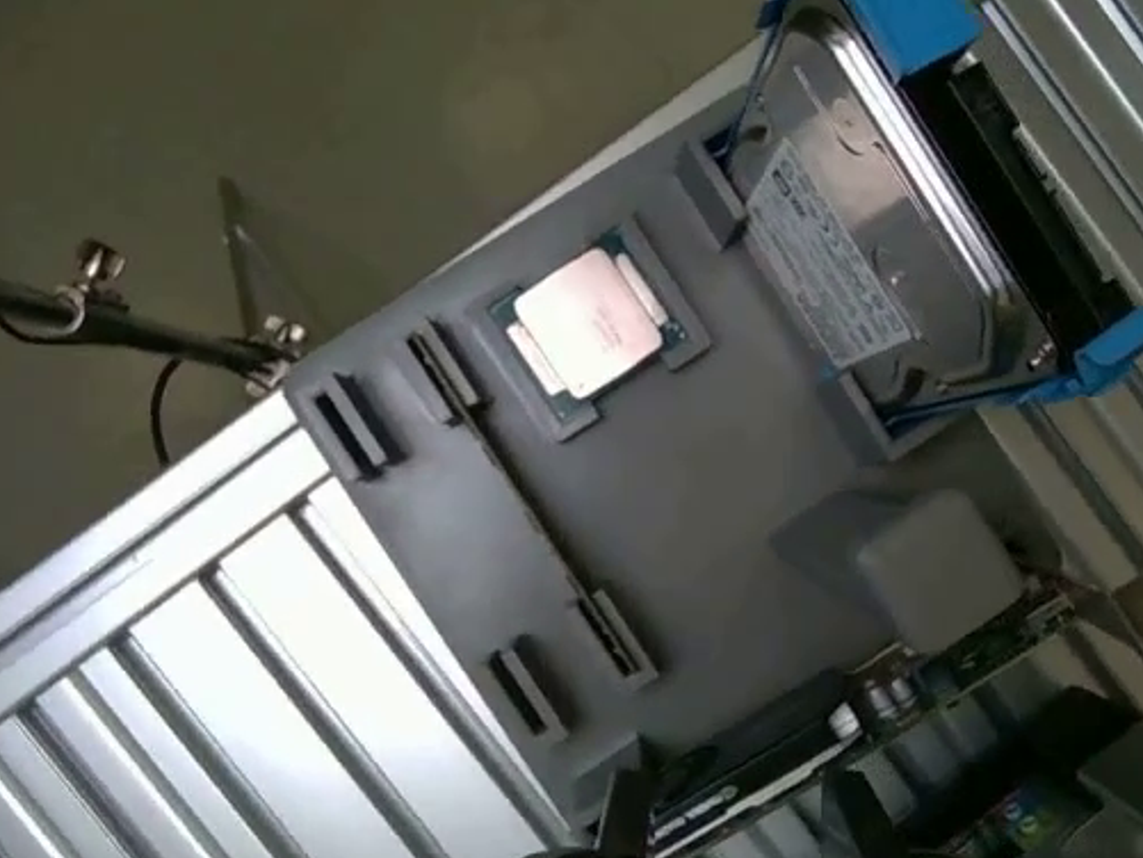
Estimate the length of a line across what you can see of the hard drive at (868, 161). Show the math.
Actual size ≈ 9.8 cm
Opposite edges: (783, 24), (1010, 388)
Size in the image = √((1010 − 783)² + (388 − 24)²) = 429 px
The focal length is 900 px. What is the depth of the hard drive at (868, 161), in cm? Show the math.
Distance from the camera = focal length × actual size / size in the image = 900 × 9.8 / 429 = 20.6 cm
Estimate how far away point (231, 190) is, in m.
1.15
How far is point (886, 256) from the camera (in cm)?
22.0
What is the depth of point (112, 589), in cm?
32.1
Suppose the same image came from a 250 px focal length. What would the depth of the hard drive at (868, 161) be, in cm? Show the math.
Distance from the camera = focal length × actual size / size in the image = 250 × 9.8 / 429 = 5.7 cm
